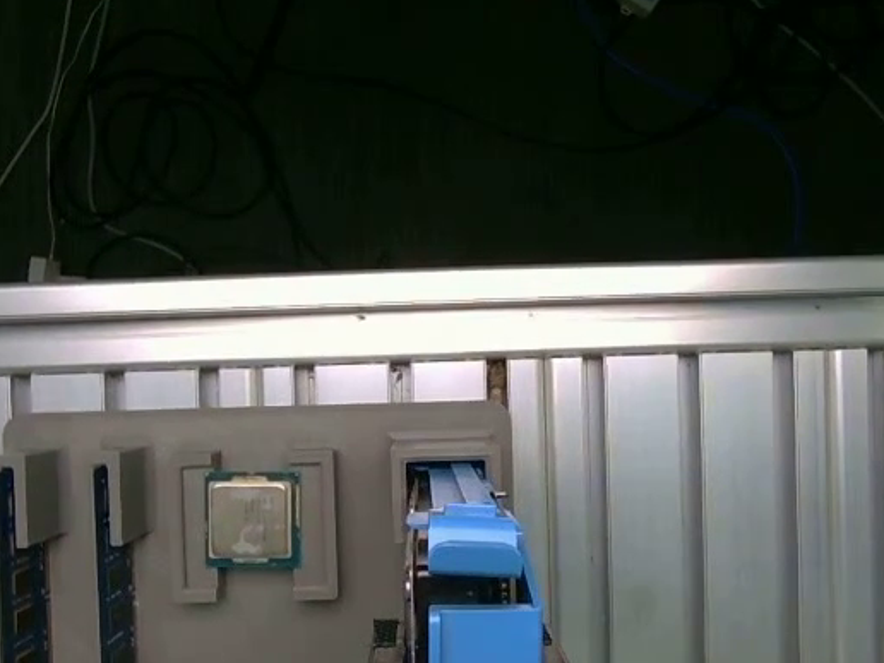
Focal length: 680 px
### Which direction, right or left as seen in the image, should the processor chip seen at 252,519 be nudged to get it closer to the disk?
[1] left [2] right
2

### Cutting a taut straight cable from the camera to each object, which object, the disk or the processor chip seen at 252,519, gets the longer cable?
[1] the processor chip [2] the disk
1

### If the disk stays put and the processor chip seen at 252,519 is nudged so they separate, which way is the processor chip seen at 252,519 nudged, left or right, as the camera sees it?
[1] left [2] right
1

